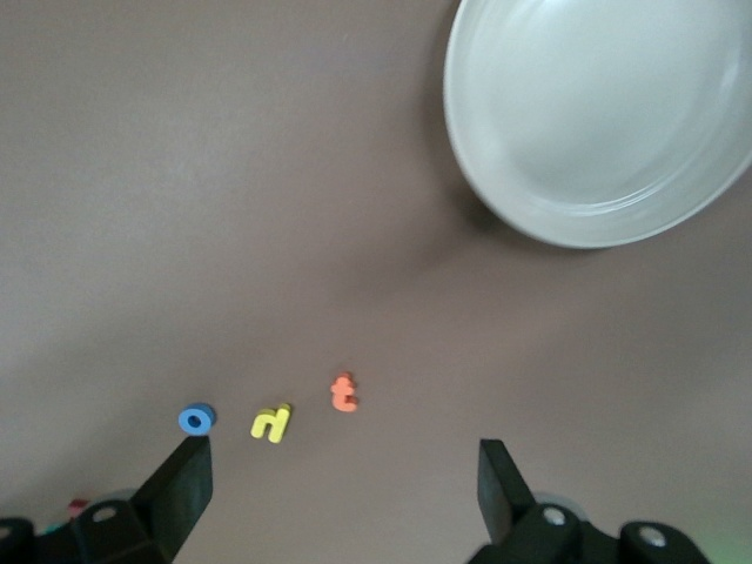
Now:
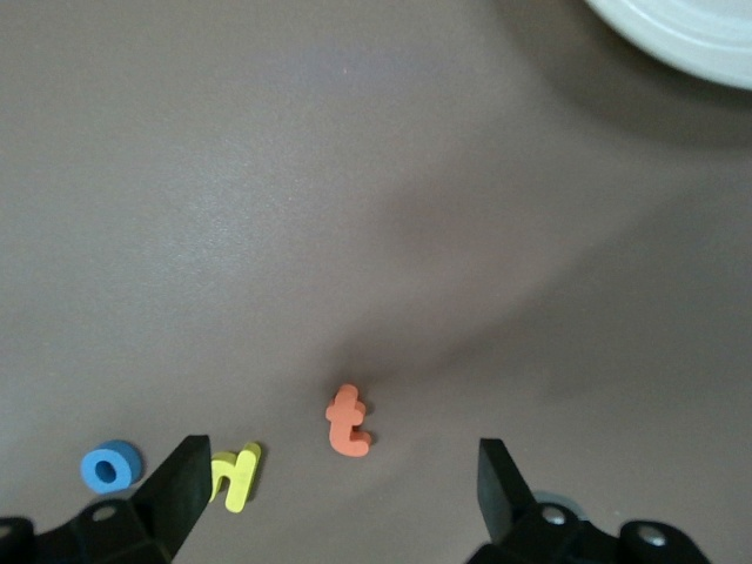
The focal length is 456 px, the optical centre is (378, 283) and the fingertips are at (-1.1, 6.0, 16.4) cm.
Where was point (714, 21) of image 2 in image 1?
[537, 196]
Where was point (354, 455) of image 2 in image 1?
[347, 411]
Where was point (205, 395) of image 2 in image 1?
[255, 376]
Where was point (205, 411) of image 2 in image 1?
[253, 384]
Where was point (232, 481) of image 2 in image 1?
[273, 425]
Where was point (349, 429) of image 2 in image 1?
[344, 397]
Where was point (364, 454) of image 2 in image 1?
[353, 410]
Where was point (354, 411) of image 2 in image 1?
[347, 387]
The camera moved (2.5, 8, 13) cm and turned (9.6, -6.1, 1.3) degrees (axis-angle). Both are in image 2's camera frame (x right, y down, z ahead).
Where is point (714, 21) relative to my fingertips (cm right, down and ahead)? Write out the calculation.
In image 1: (537, 196)
Lens distortion: small
With the camera's turn undone = (537, 196) rotated by (-9.6, 6.1, -1.3) degrees = (589, 267)
Shift in y = 267 - 21 = 246 px
Pixels from centre = 267 - 283 = -16 px
Depth = (focal length * move down - pixels from centre * move ahead) / shift = (456 * 8 - (-16) * 13) / 246 = (3648 - (-208)) / 246 = 3856 / 246 = 15.7 cm
Right of the camera: about 11.7 cm
Down from the camera: about -9.1 cm
Offset = (right, down, depth) - fingertips = (11.7, -9.1, 15.7) - (-1.1, 6.0, 16.4) = (12.8, -15.1, -0.7) cm
Between the fingers? no
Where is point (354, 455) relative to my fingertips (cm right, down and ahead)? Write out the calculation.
In image 1: (347, 411)
Lens distortion: small
With the camera's turn undone = (347, 411) rotated by (-9.6, 6.1, -1.3) degrees = (399, 498)
Shift in x = 399 - 354 = 45 px
Pixels from centre = 399 - 378 = 21 px
Depth = (focal length * move right - pixels from centre * move ahead) / shift = (456 * 2.5 - 21 * 13) / 45 = (1140 - 273) / 45 = 867 / 45 = 19.3 cm
Right of the camera = (x - centre x) * depth / focal length = (354 - 378) * 19.3 / 456 = -1.0 cm
Down from the camera = (y - centre y) * depth / focal length = (455 - 283) * 19.3 / 456 = 7.3 cm
Offset = (right, down, depth) - fingertips = (-1.0, 7.3, 19.3) - (-1.1, 6.0, 16.4) = (0.1, 1.3, 2.9) cm
Between the fingers? no
